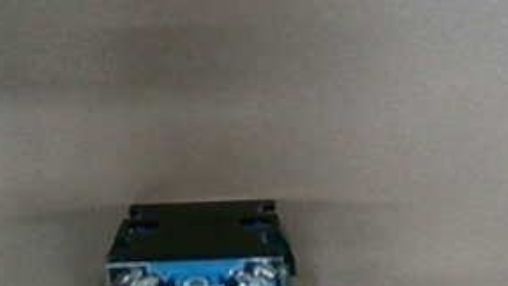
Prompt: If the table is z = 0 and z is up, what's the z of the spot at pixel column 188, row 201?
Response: It's 0 mm up.

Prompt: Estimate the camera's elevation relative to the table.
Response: The camera is at 144 mm.

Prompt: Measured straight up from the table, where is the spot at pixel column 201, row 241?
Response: Its height is 20 mm.

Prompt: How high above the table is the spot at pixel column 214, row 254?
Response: Its height is 25 mm.

